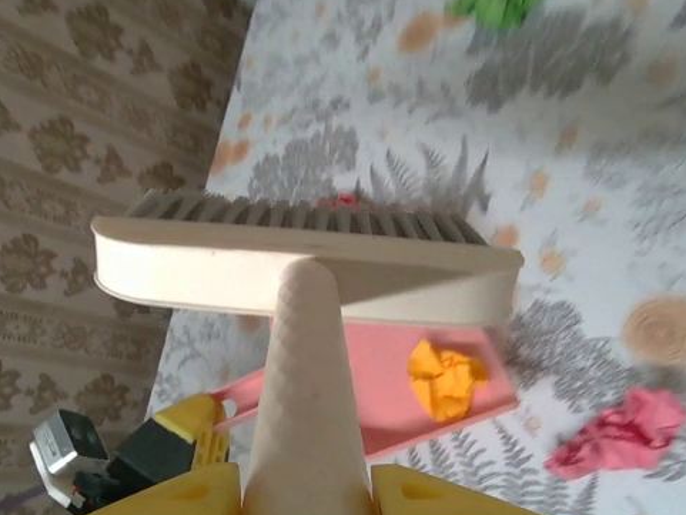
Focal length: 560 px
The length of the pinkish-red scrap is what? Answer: 2.6 inches.
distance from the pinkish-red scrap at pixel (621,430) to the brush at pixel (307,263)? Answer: 9.0 inches.
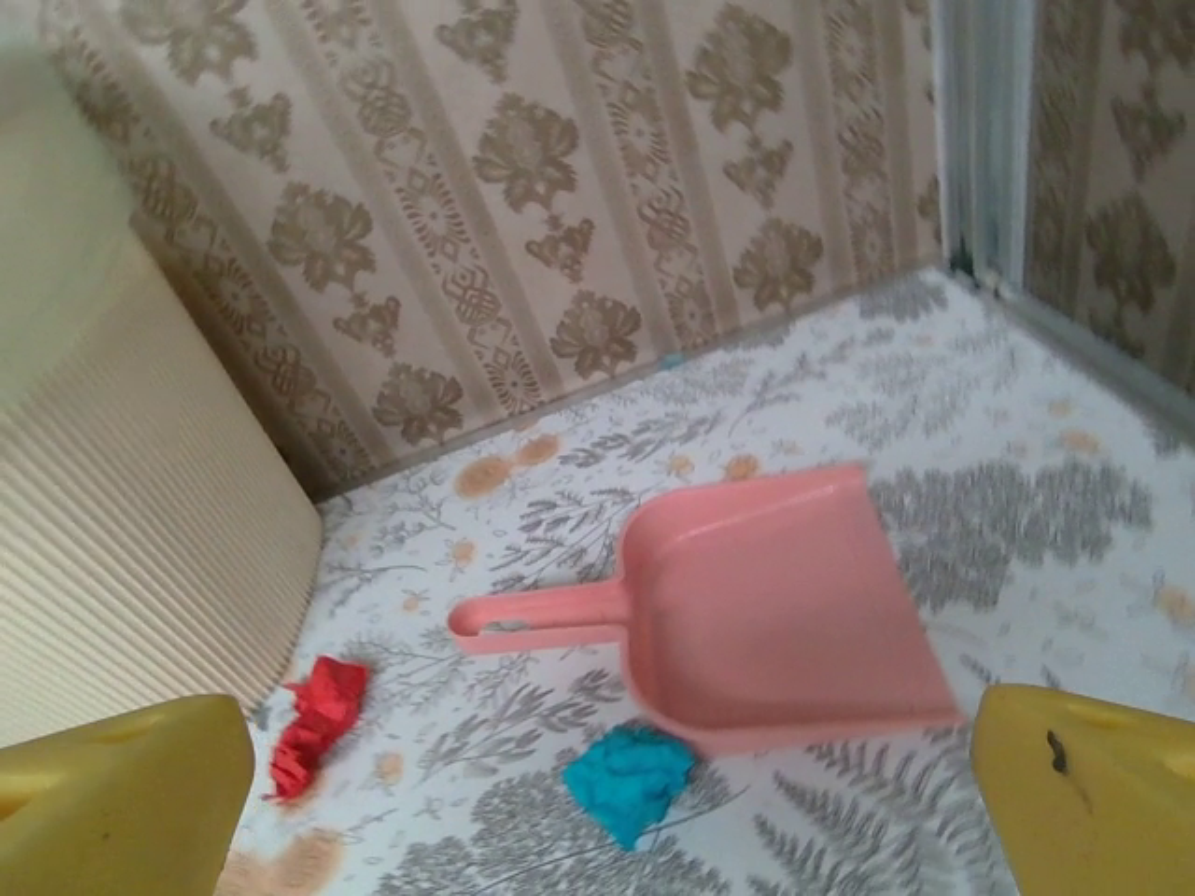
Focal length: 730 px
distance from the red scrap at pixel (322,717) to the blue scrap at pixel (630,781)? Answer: 6.5 inches.
